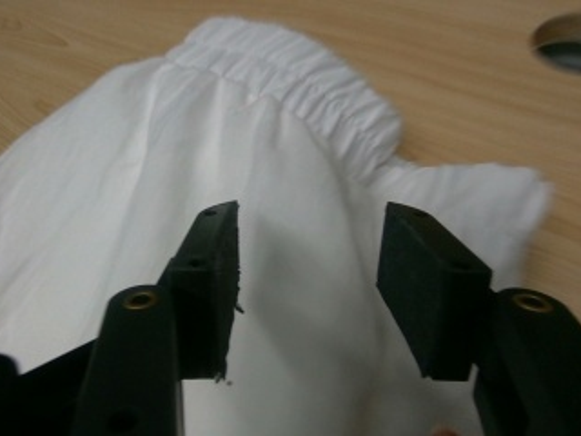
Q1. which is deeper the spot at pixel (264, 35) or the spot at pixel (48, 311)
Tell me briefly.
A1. The spot at pixel (264, 35) is the farther one.

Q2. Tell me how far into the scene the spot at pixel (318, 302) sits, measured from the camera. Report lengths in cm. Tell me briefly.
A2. I'd say 13.4 cm.

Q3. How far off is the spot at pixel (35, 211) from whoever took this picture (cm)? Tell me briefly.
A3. It's roughly 19.2 cm from the lens.

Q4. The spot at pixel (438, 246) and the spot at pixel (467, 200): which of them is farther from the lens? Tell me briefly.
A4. That's the spot at pixel (467, 200).

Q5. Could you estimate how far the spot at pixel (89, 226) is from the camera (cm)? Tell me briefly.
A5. Its depth is about 18.0 cm.

